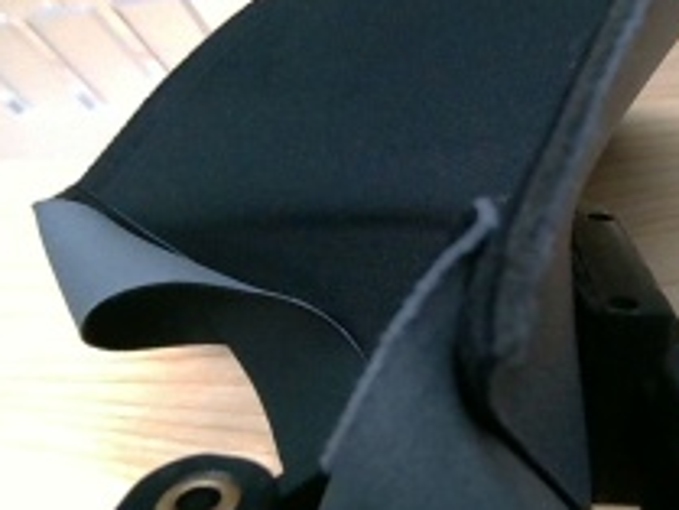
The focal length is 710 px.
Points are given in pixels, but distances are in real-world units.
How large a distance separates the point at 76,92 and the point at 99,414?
4.59 inches

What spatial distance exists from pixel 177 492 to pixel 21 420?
17.4 cm

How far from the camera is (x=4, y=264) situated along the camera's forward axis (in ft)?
0.909

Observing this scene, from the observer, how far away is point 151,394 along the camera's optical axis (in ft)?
0.675

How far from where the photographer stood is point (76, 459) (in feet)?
0.664

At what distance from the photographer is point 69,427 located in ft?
0.693

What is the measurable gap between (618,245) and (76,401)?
172 mm

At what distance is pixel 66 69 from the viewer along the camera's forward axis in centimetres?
25.4

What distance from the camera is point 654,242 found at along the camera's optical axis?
0.543 ft

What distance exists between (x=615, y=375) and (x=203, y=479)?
1.72 inches

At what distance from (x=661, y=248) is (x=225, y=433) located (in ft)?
0.386

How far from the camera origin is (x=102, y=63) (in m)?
0.244

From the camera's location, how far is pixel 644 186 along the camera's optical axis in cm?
17.7

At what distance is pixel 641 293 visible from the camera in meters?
0.078

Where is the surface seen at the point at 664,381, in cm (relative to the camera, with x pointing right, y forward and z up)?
(3.5, 7.1, -1.4)

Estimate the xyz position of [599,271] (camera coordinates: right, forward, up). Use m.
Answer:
(0.032, 0.084, -0.002)

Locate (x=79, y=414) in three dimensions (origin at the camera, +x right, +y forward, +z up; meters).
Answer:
(-0.070, 0.212, -0.044)

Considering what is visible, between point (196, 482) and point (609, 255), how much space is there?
0.181 feet
